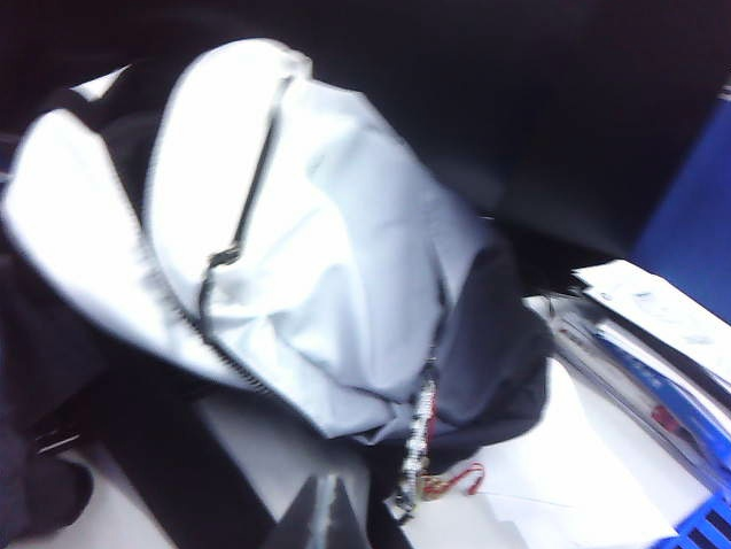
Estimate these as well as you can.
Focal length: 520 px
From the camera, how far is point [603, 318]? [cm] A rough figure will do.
Somewhere near 79 cm.

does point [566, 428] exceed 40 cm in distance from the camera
yes

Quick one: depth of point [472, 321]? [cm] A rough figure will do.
50 cm, roughly.

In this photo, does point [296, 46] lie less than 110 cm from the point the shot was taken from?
yes

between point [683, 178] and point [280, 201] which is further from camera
Point [683, 178] is further.

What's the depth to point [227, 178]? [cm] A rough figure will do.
It's about 35 cm away.

